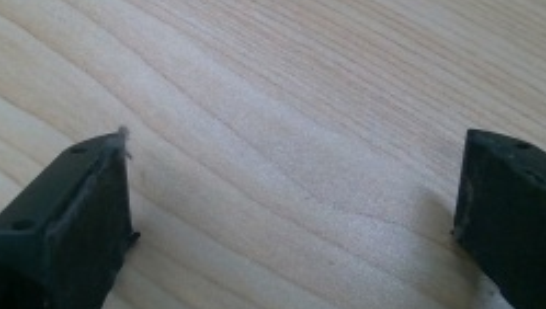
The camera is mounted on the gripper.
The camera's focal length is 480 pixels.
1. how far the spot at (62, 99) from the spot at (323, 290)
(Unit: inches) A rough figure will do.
About 3 inches.
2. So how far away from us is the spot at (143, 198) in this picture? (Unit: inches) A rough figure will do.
Estimated at 5 inches.
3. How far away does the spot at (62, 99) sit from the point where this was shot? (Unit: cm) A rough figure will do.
Depth: 12 centimeters.
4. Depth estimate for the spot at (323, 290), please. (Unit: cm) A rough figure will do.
11 centimeters, roughly.
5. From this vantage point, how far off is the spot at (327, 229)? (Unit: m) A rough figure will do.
That's 0.11 meters.
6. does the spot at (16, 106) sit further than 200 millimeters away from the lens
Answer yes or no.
no
